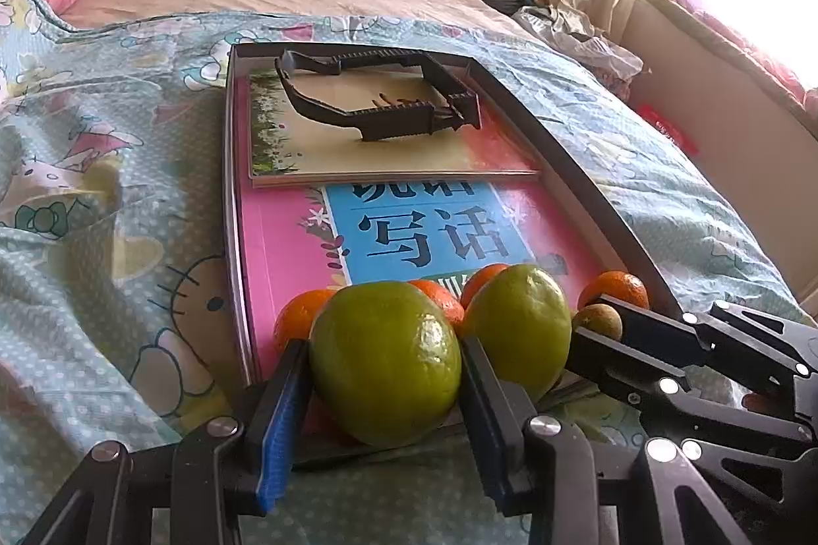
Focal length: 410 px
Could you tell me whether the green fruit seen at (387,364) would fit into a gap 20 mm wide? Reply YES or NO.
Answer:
NO
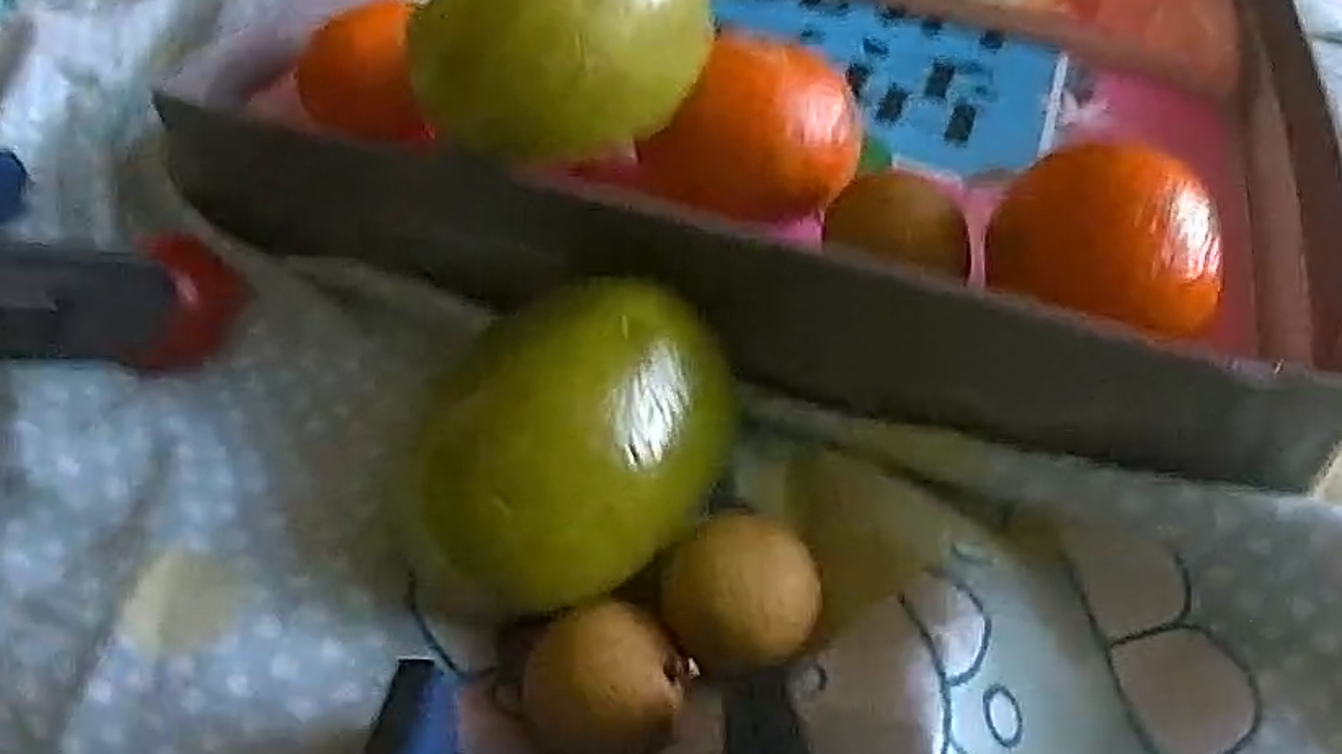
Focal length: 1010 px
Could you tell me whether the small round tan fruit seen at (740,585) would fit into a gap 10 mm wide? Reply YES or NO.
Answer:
NO
